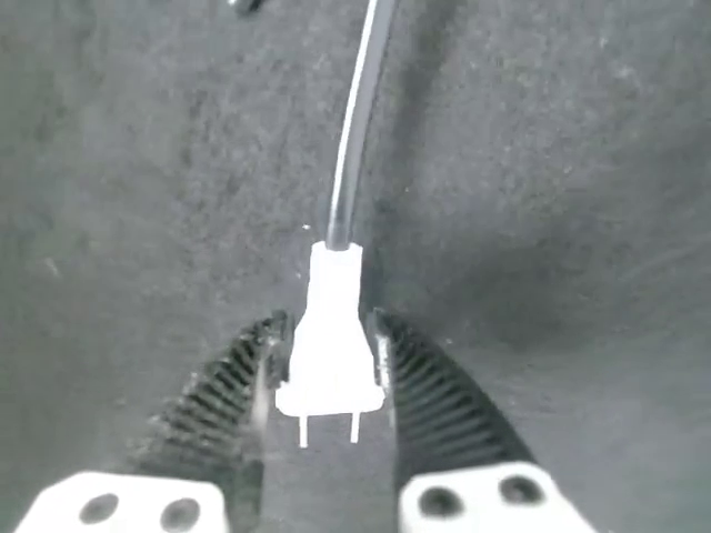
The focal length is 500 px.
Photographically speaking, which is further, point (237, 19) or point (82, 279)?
point (82, 279)

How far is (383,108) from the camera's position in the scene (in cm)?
10.6

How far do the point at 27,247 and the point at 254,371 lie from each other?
6.8 cm

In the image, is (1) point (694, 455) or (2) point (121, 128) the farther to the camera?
(1) point (694, 455)

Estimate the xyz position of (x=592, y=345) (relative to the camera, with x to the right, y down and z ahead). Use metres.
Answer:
(0.063, 0.023, 0.132)

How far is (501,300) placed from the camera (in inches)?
4.98

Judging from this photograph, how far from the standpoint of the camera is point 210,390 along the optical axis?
9.7 cm

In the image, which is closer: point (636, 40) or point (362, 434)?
point (636, 40)

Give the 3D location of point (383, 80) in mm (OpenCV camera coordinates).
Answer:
(7, -36, 103)

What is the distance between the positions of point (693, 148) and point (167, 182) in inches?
4.54

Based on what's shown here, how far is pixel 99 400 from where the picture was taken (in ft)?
0.482

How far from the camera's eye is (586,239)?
0.118 m

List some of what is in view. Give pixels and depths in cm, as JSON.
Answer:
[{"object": "white two-prong plug", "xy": [330, 360], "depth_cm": 11.4}]

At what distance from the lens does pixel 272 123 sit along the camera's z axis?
10.8 centimetres

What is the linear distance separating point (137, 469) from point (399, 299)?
70 millimetres

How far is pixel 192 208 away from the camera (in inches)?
4.65

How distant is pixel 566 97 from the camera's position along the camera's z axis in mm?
104

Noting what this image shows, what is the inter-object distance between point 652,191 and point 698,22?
0.034 m
